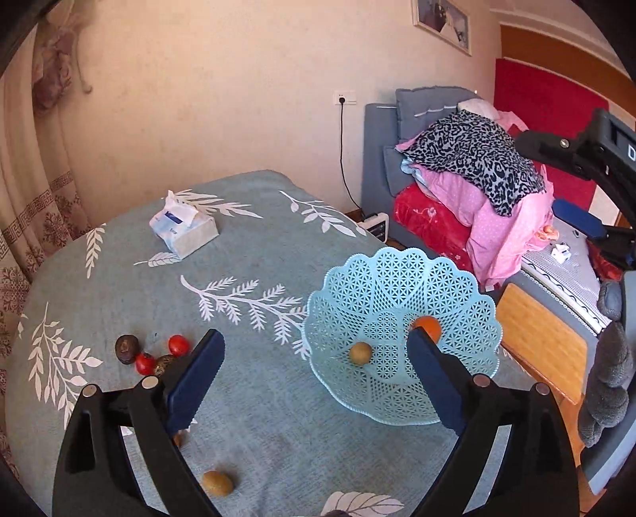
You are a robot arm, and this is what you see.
Operator: Looking at this photo, what's the depth of pixel [471, 107]? I need it in inches. A rough figure will do. Leave out the unit.
Robot: 52
Operator: Please report the distance between the lens and pixel [144, 159]. I need it in inches. A rough figure will do. Leave out the unit.
Robot: 33
Operator: Let me check the distance from pixel [303, 78] to pixel [254, 469]. I need it in inches. A rough figure will do. Leave out the unit.
Robot: 58
